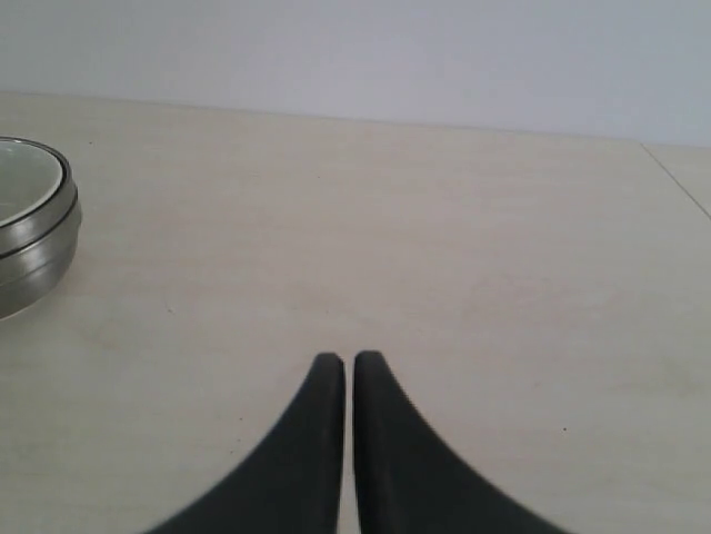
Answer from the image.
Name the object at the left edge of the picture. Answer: A round, silvery metal bowl-like container
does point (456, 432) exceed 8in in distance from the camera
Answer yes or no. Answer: Yes
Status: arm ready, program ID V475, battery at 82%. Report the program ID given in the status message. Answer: V475
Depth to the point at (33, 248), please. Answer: 13.0in
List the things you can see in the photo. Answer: A pale tabletop, a round silvery metal item that looks like a bowl, a plain light wall and two dark gripper fingers.
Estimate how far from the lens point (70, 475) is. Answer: 10.6in
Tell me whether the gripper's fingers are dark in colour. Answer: Yes, they are dark.
